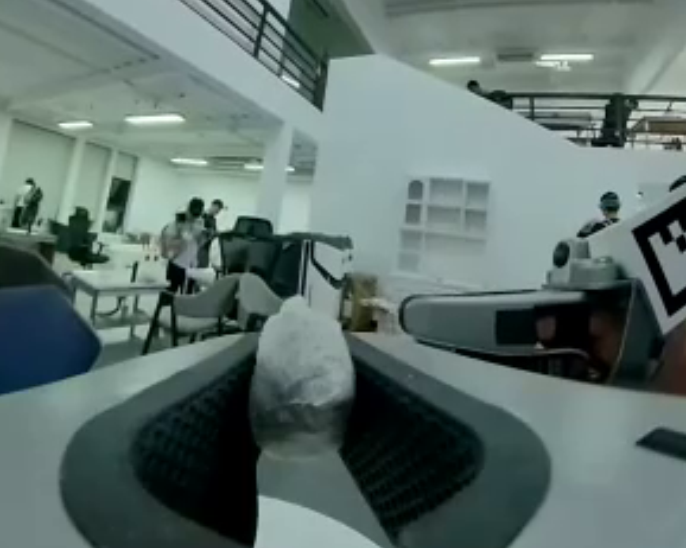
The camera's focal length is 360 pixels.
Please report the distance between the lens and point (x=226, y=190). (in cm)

778.0 cm

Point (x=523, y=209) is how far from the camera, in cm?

433.2 cm

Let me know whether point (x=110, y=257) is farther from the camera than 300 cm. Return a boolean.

true

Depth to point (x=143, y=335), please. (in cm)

325.1 cm

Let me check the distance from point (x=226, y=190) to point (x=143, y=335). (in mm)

5236 mm

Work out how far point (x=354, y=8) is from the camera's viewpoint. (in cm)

559.0 cm

